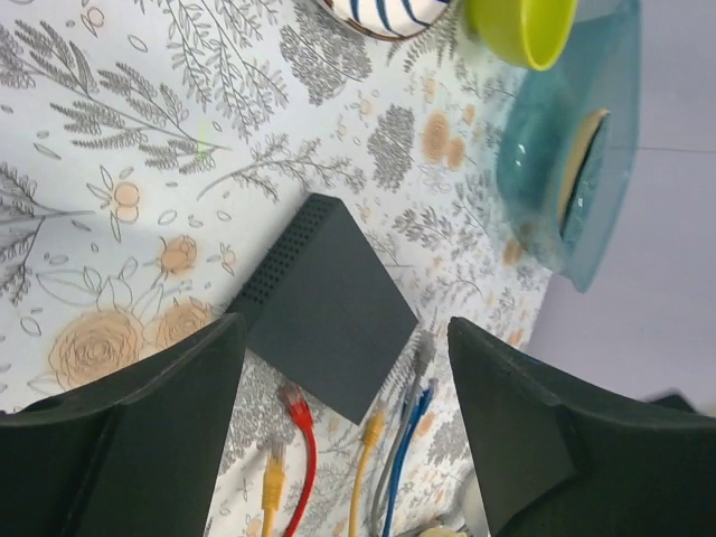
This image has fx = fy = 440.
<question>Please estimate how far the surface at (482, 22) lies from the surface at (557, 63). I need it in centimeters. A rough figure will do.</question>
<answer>The distance is about 22 cm.</answer>
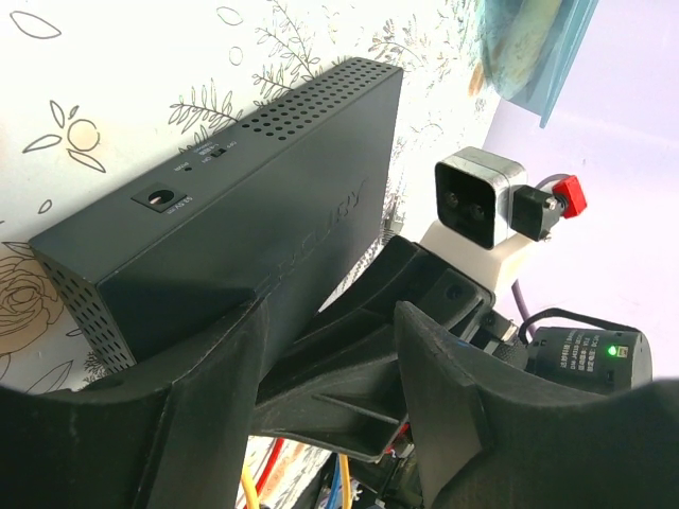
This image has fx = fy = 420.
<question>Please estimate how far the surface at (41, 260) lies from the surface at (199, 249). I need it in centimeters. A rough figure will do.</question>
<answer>The distance is about 4 cm.</answer>
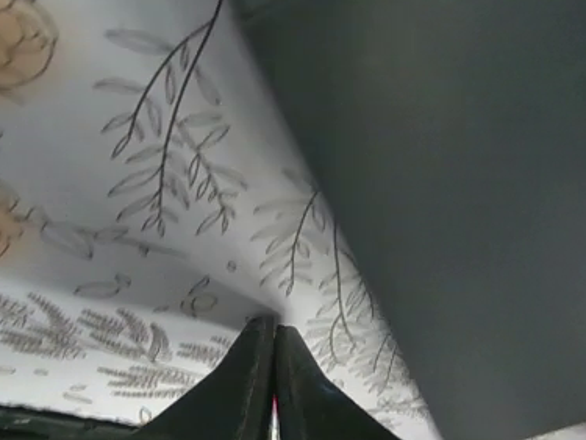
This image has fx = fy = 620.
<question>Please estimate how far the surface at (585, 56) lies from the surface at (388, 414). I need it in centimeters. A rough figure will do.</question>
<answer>The distance is about 15 cm.</answer>
